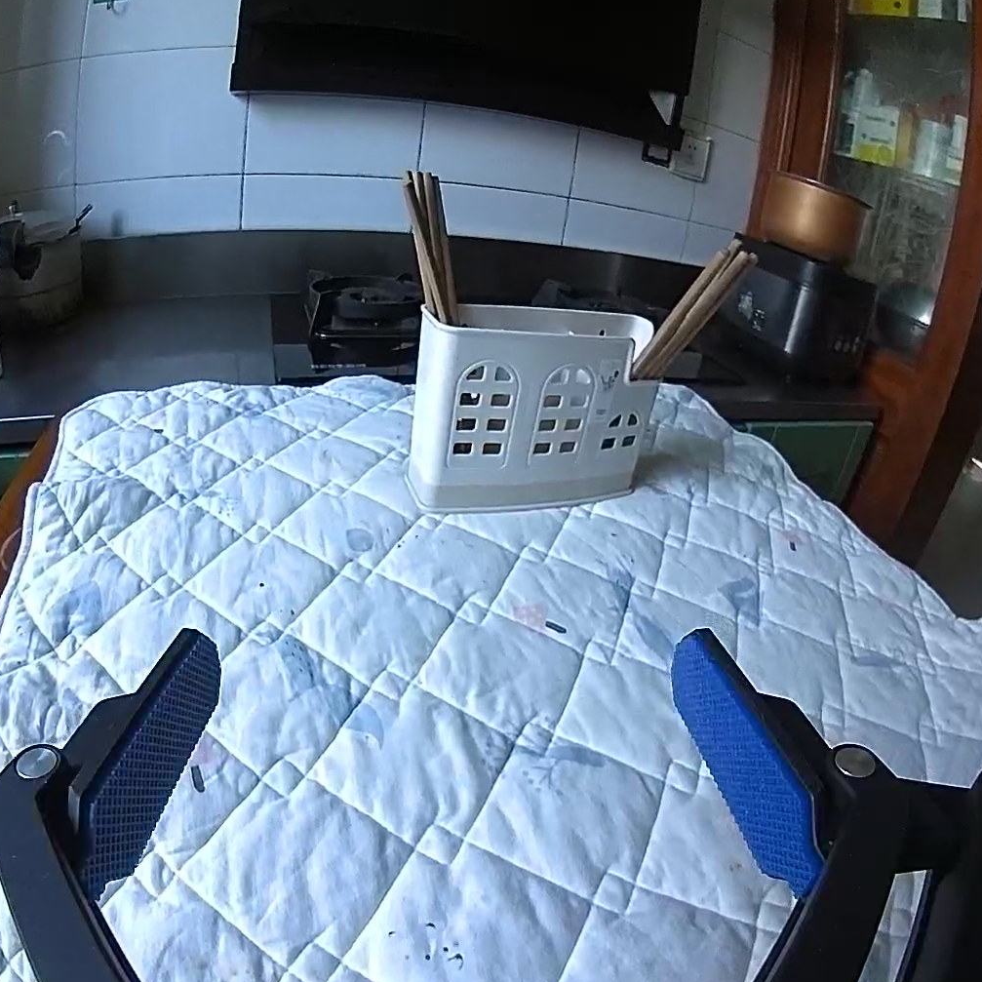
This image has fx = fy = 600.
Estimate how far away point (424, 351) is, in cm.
41.8
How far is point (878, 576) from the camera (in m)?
0.42
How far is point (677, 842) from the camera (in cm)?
22.6
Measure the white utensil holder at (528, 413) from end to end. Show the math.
Actual size ≈ 15.7 cm
Edges: (529, 507), (536, 308)
Size in pixels = sqrt((536 - 529)^2 + (507 - 308)^2) = 199 px
